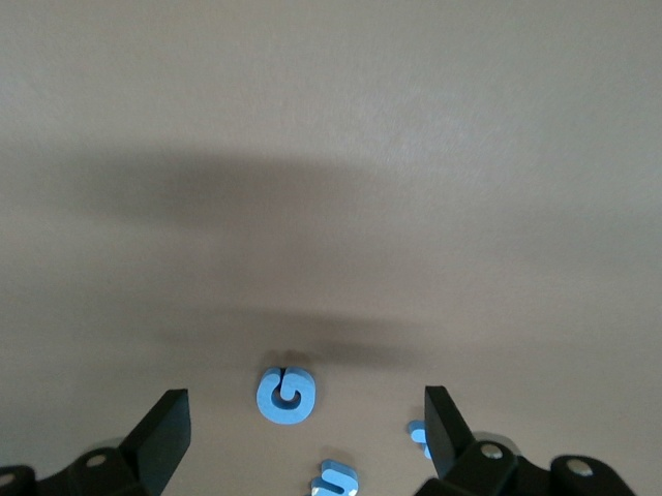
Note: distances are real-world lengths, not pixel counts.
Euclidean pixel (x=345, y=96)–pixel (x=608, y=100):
12.7 centimeters
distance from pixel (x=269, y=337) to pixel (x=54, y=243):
11.9 centimeters
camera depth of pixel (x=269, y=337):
21.4 centimeters
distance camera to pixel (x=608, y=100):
19.1 centimeters
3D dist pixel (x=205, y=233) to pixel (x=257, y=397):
9.1 centimeters
